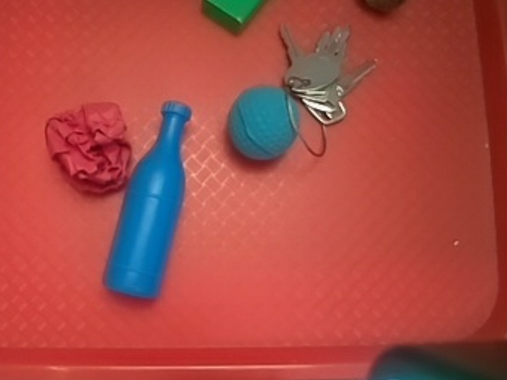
Input: Let me check the distance from the red paper at <90, 147> to the bottle at <150, 204>. Roughly is fine. Answer in a sentence.
Output: The actual distance between the red paper at <90, 147> and the bottle at <150, 204> is close to 5 cm.
Input: How wide is the bottle at <150, 204>, for grasping purposes? Roughly is fine. Answer in a sentence.
Output: The width across the bottle at <150, 204> works out to 3 cm.
Input: depth from camera for the bottle at <150, 204>
Roughly is fine. Answer in a sentence.
Output: From the lens, the bottle at <150, 204> is about 27 cm away.
Input: How far does the bottle at <150, 204> extend at its longest? Roughly is fine. Answer in a sentence.
Output: The longest side of the bottle at <150, 204> is approximately 11 cm.
